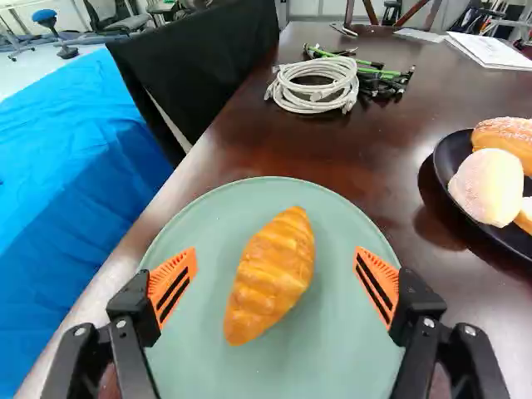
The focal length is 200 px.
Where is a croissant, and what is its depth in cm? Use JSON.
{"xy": [270, 278], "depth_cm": 16.2}
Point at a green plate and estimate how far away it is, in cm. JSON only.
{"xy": [333, 332], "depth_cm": 17.0}
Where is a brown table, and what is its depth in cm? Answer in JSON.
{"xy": [458, 96], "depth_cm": 42.1}
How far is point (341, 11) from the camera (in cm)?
292.2
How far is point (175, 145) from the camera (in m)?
0.451
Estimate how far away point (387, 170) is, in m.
0.293
